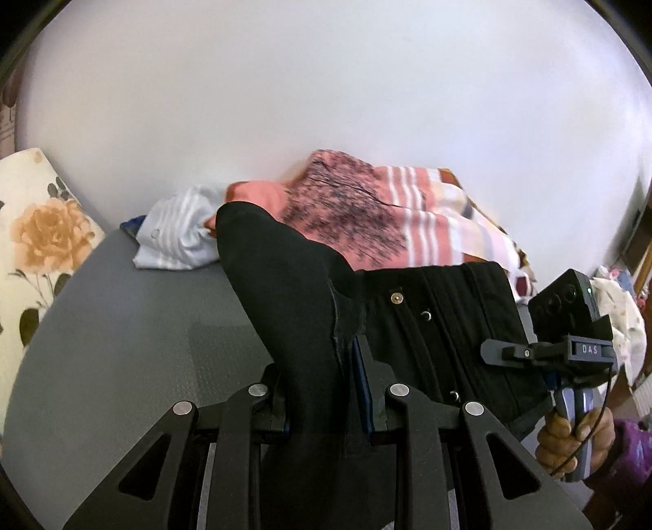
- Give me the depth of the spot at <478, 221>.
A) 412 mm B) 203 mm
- A) 412 mm
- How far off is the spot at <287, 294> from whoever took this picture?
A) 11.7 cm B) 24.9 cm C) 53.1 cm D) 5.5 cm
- A) 11.7 cm
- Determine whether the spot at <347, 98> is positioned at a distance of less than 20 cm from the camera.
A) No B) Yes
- A) No
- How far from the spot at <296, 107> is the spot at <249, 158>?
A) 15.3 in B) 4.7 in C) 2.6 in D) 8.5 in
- B) 4.7 in
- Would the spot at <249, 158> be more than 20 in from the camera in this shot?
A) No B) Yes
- A) No
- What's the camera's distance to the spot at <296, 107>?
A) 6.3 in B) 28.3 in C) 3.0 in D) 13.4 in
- D) 13.4 in
